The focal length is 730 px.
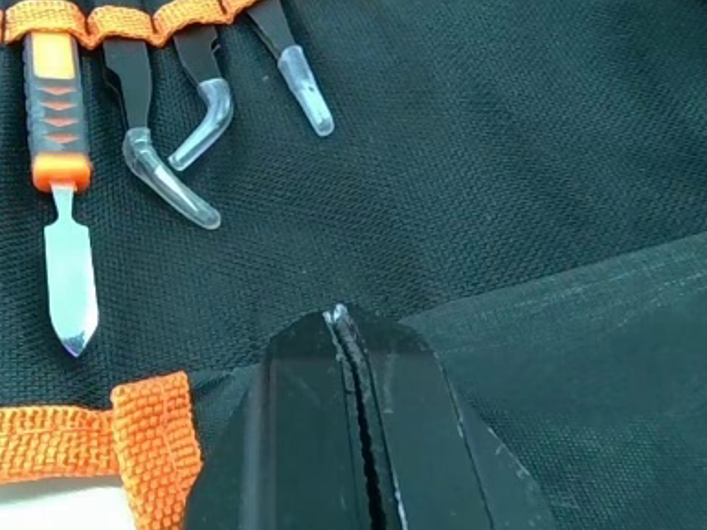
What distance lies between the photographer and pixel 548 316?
10.9 cm

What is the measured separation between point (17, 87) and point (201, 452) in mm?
79

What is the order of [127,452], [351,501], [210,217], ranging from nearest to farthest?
[351,501], [127,452], [210,217]

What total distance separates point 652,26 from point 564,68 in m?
0.02

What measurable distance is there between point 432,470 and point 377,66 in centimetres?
9.0

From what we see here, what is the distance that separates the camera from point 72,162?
0.375 ft

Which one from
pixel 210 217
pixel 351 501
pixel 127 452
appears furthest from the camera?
pixel 210 217

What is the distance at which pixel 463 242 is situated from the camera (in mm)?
116

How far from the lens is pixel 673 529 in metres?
0.09

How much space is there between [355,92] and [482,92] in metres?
0.02

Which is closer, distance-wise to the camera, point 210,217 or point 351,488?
point 351,488

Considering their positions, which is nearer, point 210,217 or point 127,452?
point 127,452

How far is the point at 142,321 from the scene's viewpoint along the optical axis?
107 mm

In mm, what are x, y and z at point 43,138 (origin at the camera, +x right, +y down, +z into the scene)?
(-52, -21, 115)

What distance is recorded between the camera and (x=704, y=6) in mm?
150

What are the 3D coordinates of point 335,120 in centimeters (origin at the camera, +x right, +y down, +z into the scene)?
(-0.4, -2.6, 12.9)

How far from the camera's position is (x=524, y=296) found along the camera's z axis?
11.1cm

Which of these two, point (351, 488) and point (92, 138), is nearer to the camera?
point (351, 488)

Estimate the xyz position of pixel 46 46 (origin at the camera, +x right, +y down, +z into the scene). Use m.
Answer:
(-0.057, -0.041, 0.129)

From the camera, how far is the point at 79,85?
0.13 m

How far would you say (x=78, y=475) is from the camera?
0.295ft

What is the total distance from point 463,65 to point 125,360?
0.268 feet
